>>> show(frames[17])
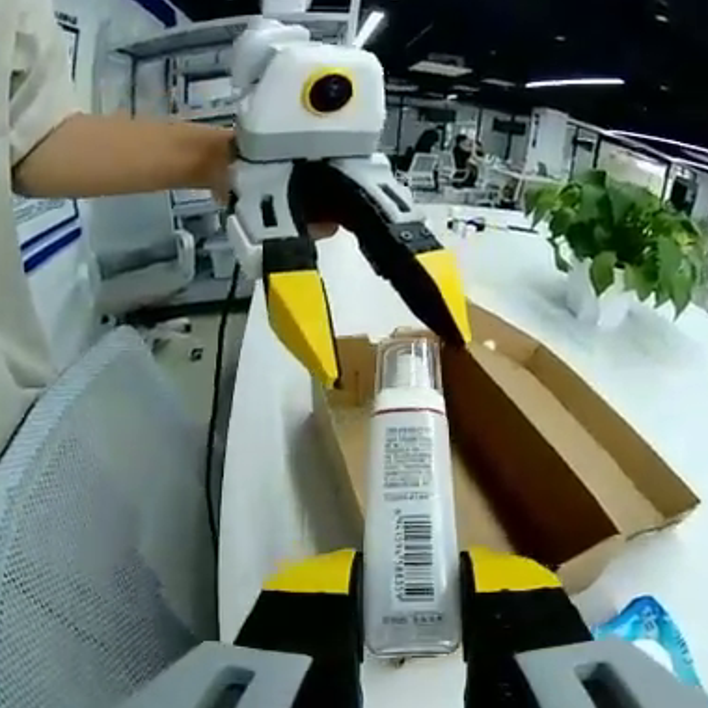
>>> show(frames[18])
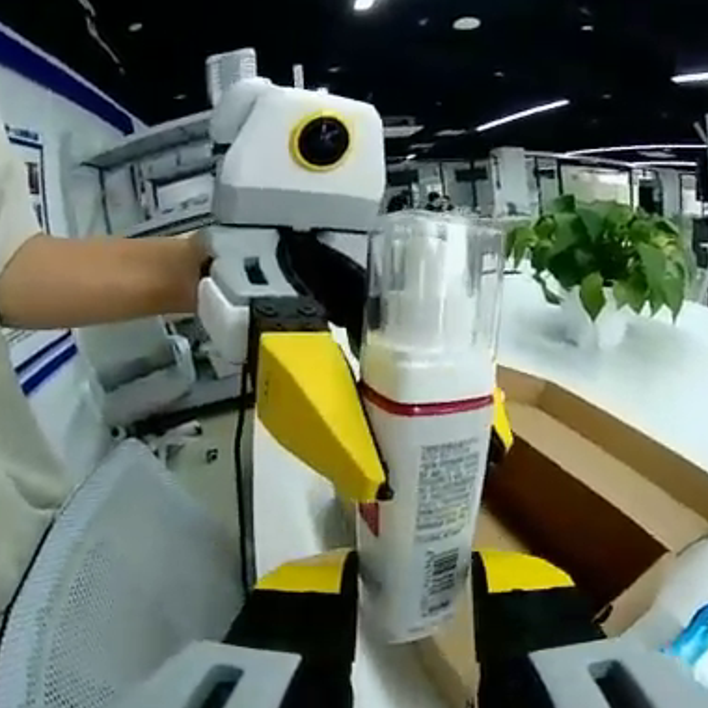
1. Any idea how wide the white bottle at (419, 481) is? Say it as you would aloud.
twenty-six millimetres
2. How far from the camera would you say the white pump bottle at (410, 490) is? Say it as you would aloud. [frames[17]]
one hundred eighteen millimetres
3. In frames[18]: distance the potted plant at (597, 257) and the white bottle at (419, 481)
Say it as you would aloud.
six hundred thirty-five millimetres
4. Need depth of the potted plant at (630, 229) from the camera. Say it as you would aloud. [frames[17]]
five hundred fifty-one millimetres
